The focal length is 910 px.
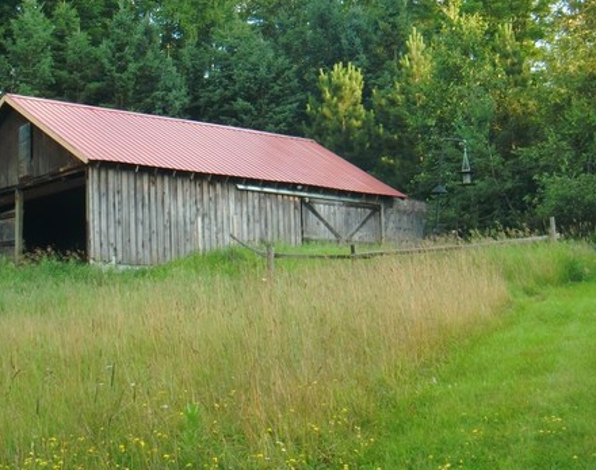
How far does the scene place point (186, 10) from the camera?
4993 cm

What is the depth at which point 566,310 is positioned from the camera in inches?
518

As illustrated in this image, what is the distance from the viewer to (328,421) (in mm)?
7507

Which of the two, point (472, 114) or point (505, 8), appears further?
point (505, 8)

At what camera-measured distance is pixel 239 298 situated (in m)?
11.1

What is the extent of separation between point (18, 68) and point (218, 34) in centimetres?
1035

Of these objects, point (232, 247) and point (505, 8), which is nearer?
point (232, 247)

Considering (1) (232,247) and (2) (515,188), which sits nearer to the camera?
(1) (232,247)

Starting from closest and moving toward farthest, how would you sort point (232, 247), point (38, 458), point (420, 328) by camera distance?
point (38, 458) → point (420, 328) → point (232, 247)

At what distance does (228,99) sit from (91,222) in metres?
20.5

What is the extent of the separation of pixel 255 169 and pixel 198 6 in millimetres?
27157

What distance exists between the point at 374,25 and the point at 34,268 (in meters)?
26.3

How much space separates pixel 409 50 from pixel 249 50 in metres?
8.28

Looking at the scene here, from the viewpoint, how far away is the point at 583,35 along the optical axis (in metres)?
25.8

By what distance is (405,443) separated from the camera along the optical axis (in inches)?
289

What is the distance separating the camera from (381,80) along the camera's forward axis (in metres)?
40.4

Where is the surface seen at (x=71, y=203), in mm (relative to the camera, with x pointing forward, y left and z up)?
(28340, 7068, 973)

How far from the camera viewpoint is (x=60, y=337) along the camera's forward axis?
9600 mm

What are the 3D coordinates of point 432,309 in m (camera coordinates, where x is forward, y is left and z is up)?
(10.78, -1.58, -0.87)

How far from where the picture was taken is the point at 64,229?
29136mm

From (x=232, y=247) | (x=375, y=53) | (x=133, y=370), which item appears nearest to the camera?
(x=133, y=370)

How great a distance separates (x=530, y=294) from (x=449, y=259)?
1534 millimetres

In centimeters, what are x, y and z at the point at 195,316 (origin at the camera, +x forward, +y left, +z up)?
(1001, 112, -88)
